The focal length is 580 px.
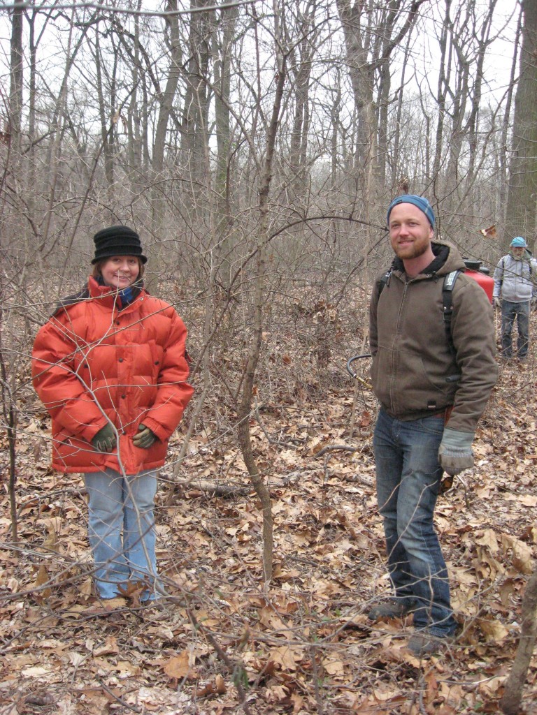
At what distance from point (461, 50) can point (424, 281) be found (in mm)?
11540

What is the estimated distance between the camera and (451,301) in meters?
2.56

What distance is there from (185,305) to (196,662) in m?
3.70

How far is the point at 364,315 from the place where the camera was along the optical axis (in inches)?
288

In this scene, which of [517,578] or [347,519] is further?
[347,519]

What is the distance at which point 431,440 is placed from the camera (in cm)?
269

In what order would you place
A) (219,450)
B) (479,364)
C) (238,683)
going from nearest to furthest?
(238,683)
(479,364)
(219,450)

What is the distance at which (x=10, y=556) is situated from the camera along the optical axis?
3.85 m

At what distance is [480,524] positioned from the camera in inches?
169

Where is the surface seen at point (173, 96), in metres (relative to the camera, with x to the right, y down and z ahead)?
(-1.55, -4.26, 9.48)

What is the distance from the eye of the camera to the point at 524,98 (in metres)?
10.9

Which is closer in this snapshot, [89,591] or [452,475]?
[452,475]

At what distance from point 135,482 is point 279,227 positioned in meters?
4.00

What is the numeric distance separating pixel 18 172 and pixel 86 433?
350 cm

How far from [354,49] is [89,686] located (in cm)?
478

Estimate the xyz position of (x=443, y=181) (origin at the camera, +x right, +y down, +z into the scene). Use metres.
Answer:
(2.72, -2.74, 9.04)

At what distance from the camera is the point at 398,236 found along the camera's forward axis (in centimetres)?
268

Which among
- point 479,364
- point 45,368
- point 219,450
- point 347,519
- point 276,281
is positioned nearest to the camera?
point 479,364

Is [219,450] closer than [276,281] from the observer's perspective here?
Yes

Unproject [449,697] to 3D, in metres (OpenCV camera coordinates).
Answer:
(0.77, 1.45, 2.48)

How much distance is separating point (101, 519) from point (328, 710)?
147 cm

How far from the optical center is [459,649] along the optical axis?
275cm

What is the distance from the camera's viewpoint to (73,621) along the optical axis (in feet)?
10.2
